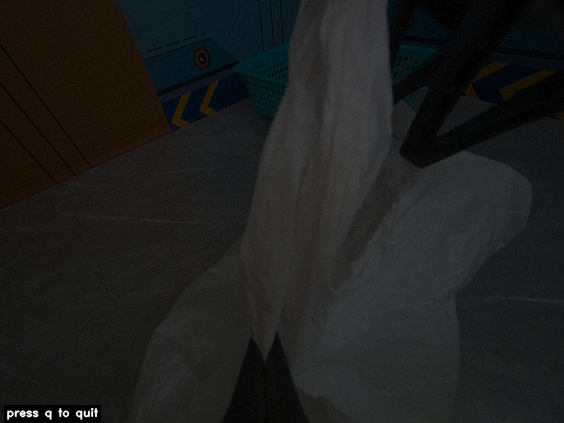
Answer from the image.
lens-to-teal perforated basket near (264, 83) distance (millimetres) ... 472
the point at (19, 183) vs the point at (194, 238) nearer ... point at (194, 238)
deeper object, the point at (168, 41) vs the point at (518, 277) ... point at (168, 41)
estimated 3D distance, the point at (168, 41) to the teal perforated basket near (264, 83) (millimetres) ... 245
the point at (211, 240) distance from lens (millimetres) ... 347
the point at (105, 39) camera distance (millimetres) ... 436
